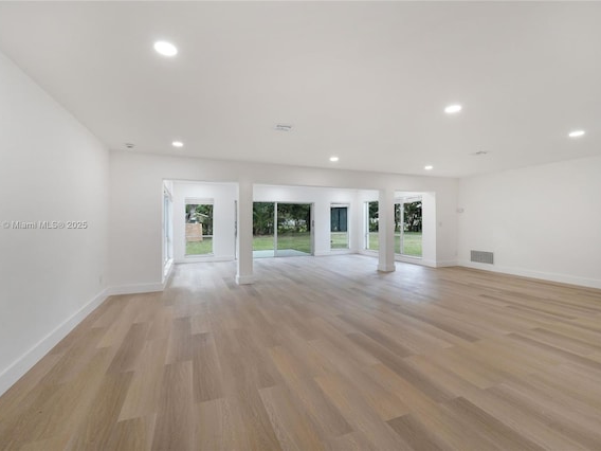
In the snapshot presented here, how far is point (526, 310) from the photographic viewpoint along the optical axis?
4000 millimetres

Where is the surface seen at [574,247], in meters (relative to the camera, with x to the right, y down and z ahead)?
(5.76, 0.46, 5.72)

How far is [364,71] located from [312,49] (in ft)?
1.81

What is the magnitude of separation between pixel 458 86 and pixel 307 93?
56.2 inches

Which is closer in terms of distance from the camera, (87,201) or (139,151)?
(87,201)

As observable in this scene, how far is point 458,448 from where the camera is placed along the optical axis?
150cm

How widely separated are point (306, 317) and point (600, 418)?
263 centimetres

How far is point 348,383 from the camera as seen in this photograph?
2090mm

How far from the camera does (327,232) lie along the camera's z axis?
33.3 feet

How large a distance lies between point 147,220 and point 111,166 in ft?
3.70

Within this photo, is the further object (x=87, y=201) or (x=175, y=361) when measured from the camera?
(x=87, y=201)

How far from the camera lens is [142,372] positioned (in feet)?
7.18

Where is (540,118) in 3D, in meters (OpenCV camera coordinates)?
(2.97, -1.33, 3.35)

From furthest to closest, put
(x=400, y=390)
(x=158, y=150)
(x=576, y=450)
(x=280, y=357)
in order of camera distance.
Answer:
(x=158, y=150), (x=280, y=357), (x=400, y=390), (x=576, y=450)

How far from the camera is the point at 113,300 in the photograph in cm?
422

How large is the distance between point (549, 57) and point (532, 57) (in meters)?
0.14

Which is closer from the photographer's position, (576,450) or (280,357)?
(576,450)

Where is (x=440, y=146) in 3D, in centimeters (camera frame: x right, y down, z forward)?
(241, -136, 458)

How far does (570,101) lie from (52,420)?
5336 millimetres

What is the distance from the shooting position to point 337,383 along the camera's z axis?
2086 millimetres

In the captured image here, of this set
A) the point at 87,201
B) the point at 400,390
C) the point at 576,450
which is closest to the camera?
the point at 576,450

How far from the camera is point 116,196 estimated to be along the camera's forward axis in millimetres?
4545

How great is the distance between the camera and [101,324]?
3.20 m
